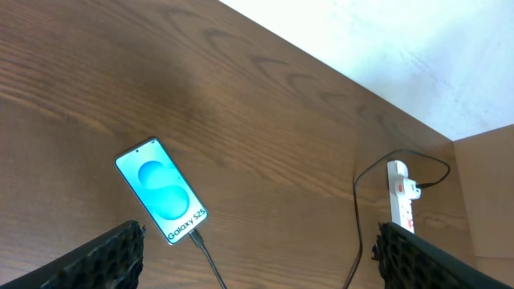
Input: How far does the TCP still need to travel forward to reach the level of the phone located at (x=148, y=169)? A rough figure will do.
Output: approx. 10 inches
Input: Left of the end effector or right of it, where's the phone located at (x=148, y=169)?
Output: left
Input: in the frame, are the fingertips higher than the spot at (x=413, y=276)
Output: yes
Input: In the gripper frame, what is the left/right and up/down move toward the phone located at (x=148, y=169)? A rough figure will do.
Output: left by 6 inches and down by 5 inches
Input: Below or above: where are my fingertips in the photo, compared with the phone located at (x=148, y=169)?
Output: below
